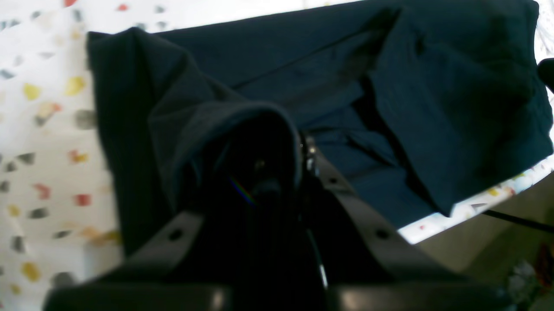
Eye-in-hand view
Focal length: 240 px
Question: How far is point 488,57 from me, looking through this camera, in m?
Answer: Roughly 0.269 m

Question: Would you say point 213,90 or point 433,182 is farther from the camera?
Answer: Point 433,182

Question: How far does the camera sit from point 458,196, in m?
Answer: Roughly 0.263 m

